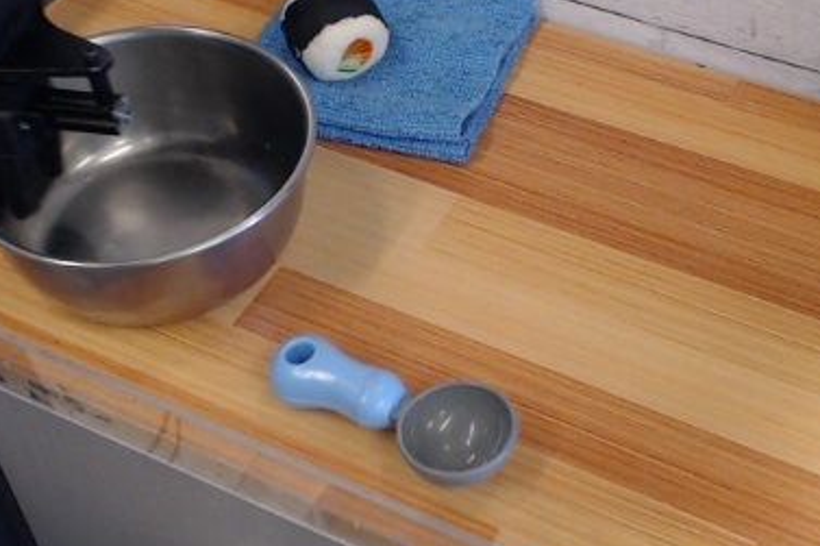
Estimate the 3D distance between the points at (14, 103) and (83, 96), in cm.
2.2
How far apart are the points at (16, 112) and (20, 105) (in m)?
0.003
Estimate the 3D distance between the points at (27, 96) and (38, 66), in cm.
1.9
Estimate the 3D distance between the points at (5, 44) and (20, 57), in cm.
1.1
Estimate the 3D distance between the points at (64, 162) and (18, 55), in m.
0.058
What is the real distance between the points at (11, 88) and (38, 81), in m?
0.011
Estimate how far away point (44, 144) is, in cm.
47.6
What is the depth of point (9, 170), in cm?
45.6
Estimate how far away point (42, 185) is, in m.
0.477
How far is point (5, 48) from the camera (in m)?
0.437
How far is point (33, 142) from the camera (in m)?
0.451
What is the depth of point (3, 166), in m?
0.455
